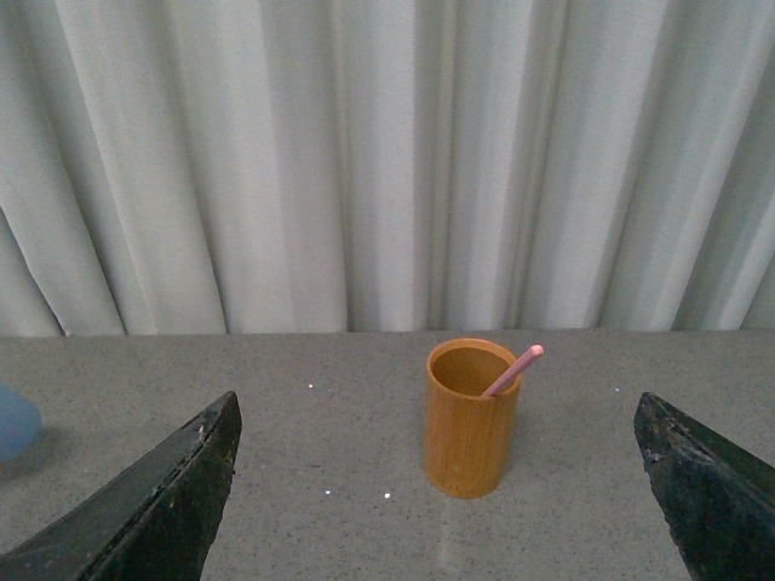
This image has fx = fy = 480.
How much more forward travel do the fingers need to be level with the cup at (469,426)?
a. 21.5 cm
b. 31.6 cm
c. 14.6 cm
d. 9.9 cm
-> a
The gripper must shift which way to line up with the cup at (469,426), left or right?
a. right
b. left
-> a
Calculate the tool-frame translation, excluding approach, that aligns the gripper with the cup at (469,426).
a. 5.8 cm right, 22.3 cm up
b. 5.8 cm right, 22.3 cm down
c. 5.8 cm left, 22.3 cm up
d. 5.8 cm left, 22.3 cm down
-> b
